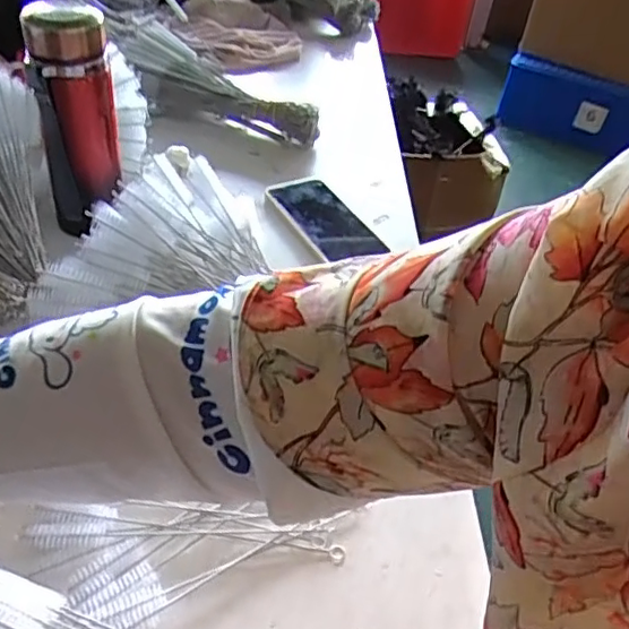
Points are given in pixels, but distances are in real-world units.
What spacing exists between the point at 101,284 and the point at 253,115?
0.401 m

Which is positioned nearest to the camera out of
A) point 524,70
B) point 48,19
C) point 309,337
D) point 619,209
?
point 619,209

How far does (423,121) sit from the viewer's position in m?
1.556

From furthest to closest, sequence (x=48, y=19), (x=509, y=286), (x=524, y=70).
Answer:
(x=524, y=70) → (x=48, y=19) → (x=509, y=286)

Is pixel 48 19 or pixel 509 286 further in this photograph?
pixel 48 19

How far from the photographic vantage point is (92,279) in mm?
551

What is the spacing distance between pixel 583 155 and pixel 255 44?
165.2cm

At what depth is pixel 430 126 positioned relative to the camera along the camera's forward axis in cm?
158.5

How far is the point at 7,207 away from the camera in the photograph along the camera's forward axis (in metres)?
0.583

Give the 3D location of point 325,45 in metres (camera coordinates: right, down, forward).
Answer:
(0.018, -0.462, 1.151)

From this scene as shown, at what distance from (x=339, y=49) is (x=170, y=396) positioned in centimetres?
100.7

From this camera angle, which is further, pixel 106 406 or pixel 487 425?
pixel 106 406

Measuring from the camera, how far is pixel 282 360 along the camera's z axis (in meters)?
0.253

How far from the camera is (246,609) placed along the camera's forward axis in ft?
1.377

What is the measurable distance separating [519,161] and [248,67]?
1492 mm

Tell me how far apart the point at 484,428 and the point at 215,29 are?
101.2 centimetres

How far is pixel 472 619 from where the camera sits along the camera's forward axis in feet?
1.392

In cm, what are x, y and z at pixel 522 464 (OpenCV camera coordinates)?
(6.6, 4.7, 21.2)

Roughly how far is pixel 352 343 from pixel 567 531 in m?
0.092

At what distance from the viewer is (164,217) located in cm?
59.2

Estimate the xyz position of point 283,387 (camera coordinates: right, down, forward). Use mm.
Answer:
(-12, 28, 253)

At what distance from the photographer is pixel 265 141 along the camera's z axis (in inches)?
34.38
